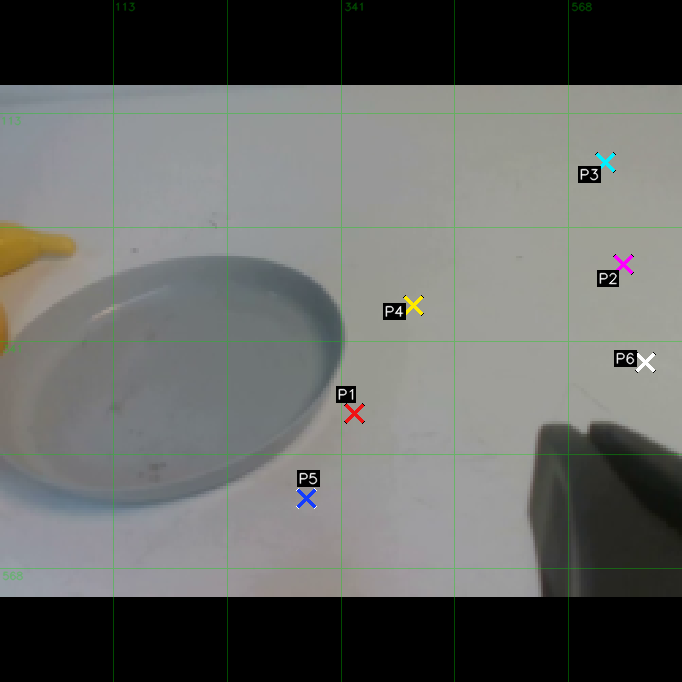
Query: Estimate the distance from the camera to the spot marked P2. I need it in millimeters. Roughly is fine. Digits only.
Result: 404
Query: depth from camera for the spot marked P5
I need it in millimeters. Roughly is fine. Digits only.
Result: 292
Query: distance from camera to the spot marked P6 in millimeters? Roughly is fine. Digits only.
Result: 338
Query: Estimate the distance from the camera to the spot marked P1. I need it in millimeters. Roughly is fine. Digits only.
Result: 329
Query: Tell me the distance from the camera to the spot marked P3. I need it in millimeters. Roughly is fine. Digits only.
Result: 509
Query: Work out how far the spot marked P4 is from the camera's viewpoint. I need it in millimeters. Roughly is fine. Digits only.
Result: 394
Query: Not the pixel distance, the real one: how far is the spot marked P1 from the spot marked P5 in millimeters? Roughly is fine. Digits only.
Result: 56
